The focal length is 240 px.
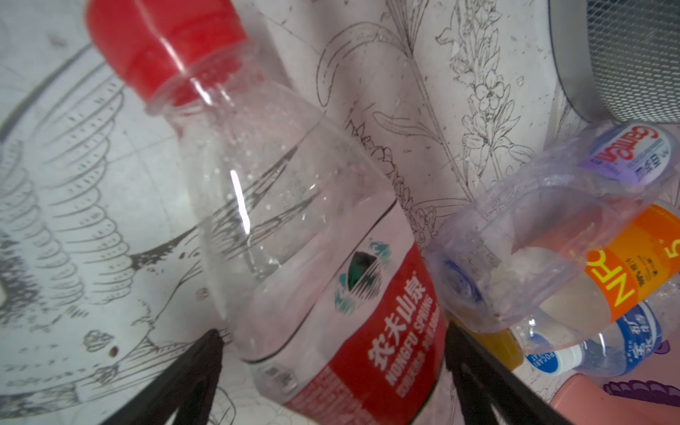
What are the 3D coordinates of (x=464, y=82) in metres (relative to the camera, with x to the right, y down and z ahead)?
(0.072, -0.065, 0.132)

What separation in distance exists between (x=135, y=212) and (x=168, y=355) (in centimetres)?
5.9

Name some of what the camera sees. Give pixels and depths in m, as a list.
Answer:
- red label (367, 331): 0.080 m

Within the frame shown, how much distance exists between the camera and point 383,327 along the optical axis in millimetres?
83

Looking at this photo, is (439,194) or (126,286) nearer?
(126,286)

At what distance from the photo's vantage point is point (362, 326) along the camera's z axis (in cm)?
8.0

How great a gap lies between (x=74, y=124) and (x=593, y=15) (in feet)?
0.79

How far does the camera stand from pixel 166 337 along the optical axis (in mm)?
99

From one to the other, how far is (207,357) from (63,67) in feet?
0.32

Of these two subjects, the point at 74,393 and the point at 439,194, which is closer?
the point at 74,393

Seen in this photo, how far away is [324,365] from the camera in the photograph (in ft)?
0.24

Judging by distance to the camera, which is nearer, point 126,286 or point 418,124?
point 126,286

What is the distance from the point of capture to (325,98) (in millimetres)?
103

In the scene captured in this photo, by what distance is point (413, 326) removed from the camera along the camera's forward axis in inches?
3.52

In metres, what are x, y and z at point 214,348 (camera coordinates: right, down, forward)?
(-0.046, 0.050, 0.091)

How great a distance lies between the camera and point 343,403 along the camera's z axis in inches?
3.05

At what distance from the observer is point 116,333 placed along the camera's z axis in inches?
3.61

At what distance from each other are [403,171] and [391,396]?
0.09m
